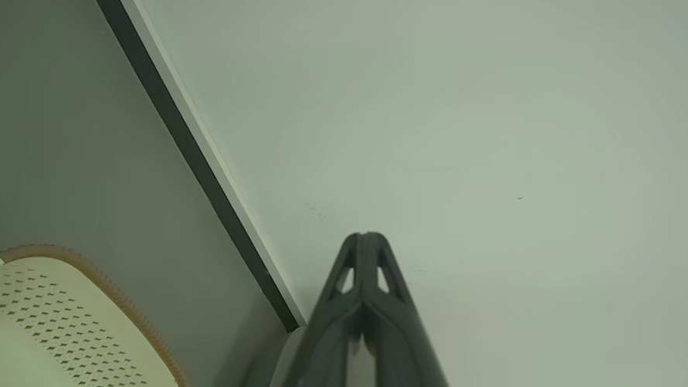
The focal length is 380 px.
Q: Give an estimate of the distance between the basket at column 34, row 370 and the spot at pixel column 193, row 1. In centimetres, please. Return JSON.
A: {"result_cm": 51.4}
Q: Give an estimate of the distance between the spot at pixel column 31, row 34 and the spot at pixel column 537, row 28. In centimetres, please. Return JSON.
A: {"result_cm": 67.5}
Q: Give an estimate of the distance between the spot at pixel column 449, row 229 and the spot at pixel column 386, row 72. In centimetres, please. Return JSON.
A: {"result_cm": 30.8}
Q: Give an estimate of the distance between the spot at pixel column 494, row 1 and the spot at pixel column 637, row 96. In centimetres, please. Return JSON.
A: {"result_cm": 25.5}
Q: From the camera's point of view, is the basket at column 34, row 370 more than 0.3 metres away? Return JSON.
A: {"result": true}
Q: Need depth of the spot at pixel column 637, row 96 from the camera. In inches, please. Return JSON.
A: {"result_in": 21.0}
